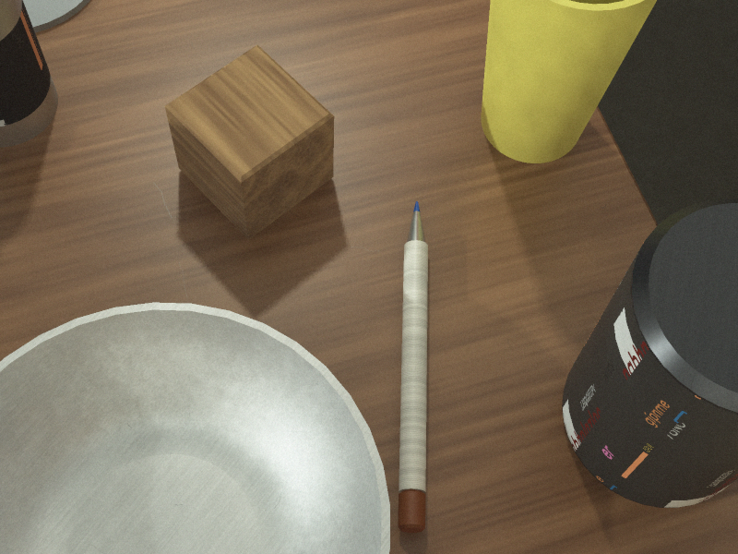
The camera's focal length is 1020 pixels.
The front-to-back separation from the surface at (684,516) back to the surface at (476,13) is 109 mm.
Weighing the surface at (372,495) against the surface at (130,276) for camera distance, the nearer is the surface at (372,495).
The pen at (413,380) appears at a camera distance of 397 mm.
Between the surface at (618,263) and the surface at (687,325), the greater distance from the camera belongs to the surface at (618,263).
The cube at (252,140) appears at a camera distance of 399 mm.
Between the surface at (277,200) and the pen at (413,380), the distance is 96 mm.
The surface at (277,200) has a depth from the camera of 425 mm.
